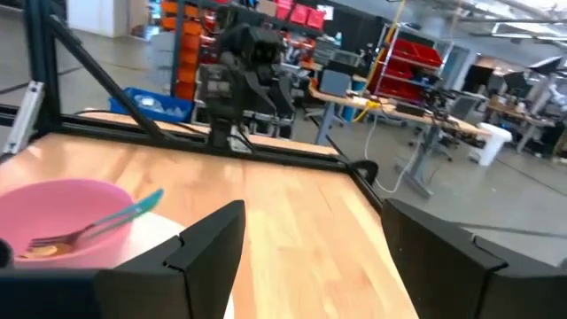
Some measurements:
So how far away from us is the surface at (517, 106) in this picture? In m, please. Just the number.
5.03
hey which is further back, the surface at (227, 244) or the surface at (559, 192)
surface at (559, 192)
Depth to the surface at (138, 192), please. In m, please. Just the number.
0.50
